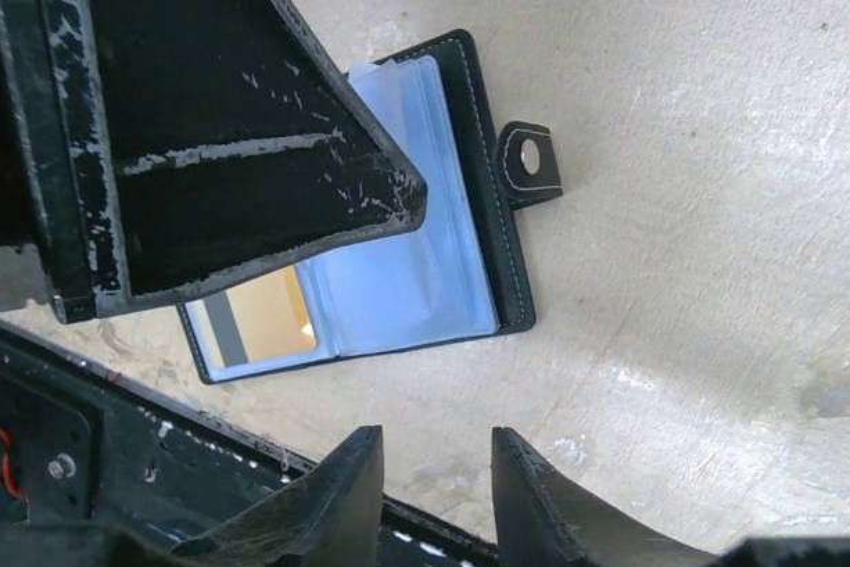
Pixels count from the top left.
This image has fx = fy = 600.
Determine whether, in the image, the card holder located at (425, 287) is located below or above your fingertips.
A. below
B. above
B
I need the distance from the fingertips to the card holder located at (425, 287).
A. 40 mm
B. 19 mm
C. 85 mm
C
